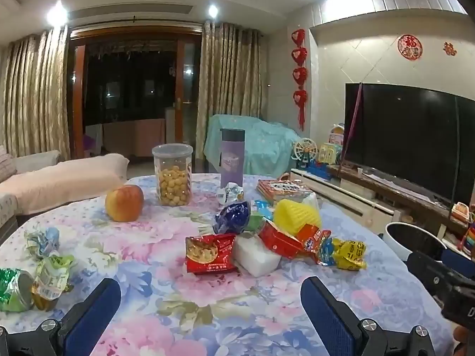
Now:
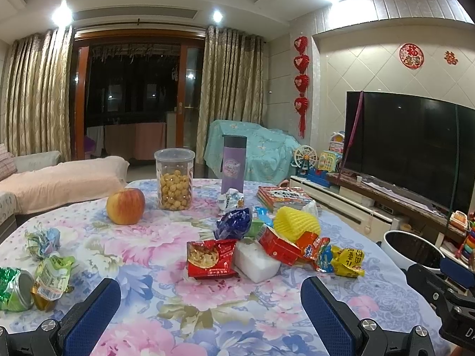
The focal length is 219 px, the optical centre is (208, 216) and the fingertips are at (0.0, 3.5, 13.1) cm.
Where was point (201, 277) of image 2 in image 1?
[201, 273]
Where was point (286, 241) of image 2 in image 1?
[286, 235]
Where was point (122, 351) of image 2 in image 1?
[121, 349]
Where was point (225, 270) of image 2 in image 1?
[224, 265]
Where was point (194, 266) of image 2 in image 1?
[193, 262]
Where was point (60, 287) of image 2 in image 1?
[60, 286]
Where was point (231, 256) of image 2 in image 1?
[230, 251]
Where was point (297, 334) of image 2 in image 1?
[298, 329]
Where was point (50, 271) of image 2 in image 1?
[49, 271]
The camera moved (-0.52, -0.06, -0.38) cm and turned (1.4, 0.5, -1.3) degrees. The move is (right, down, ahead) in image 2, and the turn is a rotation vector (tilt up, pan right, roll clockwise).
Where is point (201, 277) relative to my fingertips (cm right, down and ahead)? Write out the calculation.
Match in image 1: (201, 273)
Lens distortion: small
Without the rotation = (201, 273) rotated by (-1.4, -0.5, 1.3) degrees = (198, 279)
Shift in x = 198 − 201 = -3 px, too small to triangulate
Estimated depth ≈ 31.3 cm
Right of the camera ≈ -1.0 cm
Down from the camera ≈ 8.9 cm
From the fingertips = (right, down, depth) − fingertips = (-1.0, 8.9, 31.3) − (0.0, 3.5, 13.1) = (-1.0, 5.4, 18.2) cm
Would the fingertips close on that exact spot? no
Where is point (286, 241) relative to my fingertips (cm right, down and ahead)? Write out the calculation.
Match in image 1: (286, 235)
Lens distortion: small
Without the rotation = (286, 235) rotated by (-1.4, -0.5, 1.3) degrees = (284, 242)
Shift in x = 284 − 286 = -2 px, too small to triangulate
Estimated depth ≈ 30.6 cm
Right of the camera ≈ 11.4 cm
Down from the camera ≈ 3.7 cm
From the fingertips = (right, down, depth) − fingertips = (11.4, 3.7, 30.6) − (0.0, 3.5, 13.1) = (11.4, 0.2, 17.5) cm
Would the fingertips close on that exact spot? no
